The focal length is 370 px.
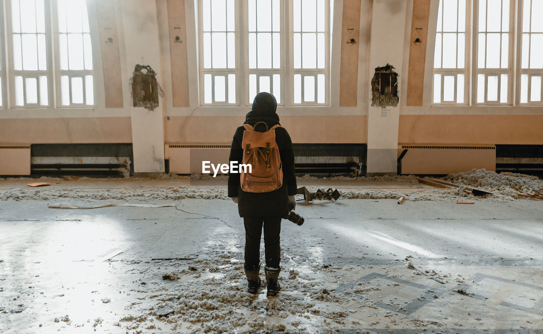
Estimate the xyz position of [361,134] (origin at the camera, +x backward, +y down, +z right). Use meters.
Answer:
(-10.27, -0.92, 2.52)

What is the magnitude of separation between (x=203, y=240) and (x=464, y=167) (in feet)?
28.5

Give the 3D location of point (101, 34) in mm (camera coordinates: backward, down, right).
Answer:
(-9914, -3563, -4580)

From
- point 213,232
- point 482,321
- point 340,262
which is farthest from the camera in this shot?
point 213,232

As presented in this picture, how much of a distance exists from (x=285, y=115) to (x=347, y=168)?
2.32 m

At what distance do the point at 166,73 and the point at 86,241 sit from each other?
698 cm

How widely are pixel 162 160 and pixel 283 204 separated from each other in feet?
26.8

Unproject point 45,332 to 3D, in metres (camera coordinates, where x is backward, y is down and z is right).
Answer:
(-2.08, 0.94, -1.28)

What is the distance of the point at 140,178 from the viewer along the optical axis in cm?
1007

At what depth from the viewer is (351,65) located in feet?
33.0

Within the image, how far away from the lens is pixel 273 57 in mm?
10398

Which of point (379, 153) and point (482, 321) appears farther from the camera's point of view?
point (379, 153)

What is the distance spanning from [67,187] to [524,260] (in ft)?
28.1

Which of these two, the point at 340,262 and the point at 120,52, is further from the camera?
the point at 120,52

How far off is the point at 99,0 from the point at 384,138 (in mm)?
8487

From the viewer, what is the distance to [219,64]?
1042 cm

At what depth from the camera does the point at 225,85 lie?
10.4 meters

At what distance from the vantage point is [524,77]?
34.1ft

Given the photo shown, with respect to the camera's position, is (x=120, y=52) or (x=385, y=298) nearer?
(x=385, y=298)

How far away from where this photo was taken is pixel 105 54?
10016mm

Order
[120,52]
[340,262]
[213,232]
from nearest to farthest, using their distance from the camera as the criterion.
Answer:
[340,262] < [213,232] < [120,52]

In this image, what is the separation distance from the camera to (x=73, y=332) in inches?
82.3

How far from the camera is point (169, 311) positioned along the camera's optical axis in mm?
2326
